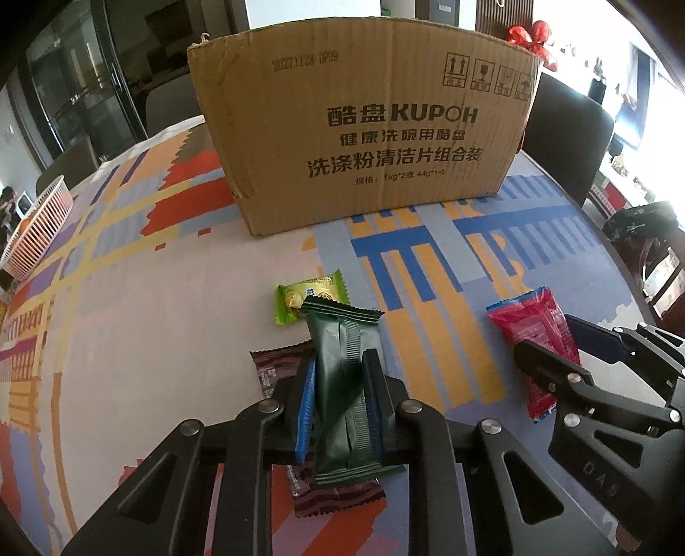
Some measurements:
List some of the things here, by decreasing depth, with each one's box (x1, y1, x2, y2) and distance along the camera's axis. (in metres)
dark gray chair: [146, 73, 202, 136]; 0.447 m
green candy packet: [275, 269, 349, 325]; 0.152 m
brown snack packet: [250, 340, 313, 397]; 0.141 m
brown cardboard box: [188, 18, 539, 236]; 0.124 m

